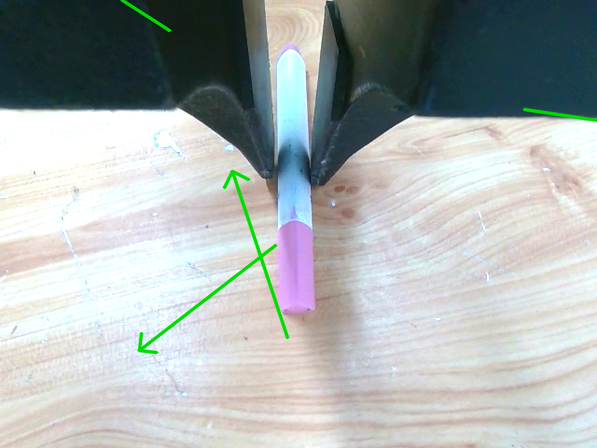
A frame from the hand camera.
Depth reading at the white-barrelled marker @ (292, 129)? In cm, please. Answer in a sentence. Its depth is about 14.9 centimetres.
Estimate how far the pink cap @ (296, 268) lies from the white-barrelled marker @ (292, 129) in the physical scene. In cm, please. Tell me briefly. About 5.8 centimetres, straight-line.
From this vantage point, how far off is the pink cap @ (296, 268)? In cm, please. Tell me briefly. Estimated at 12.6 centimetres.
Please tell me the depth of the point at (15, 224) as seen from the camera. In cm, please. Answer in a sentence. It's 14.1 centimetres away.
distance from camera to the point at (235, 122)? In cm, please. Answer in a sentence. That's 8.5 centimetres.
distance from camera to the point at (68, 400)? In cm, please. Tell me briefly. 11.4 centimetres.
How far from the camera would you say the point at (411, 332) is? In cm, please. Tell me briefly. Close to 12.4 centimetres.
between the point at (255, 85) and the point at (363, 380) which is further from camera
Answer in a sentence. The point at (363, 380) is the farther one.
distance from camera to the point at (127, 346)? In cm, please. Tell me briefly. Depth: 12.1 centimetres.
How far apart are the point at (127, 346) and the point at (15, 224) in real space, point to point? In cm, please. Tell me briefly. Around 7.0 centimetres.
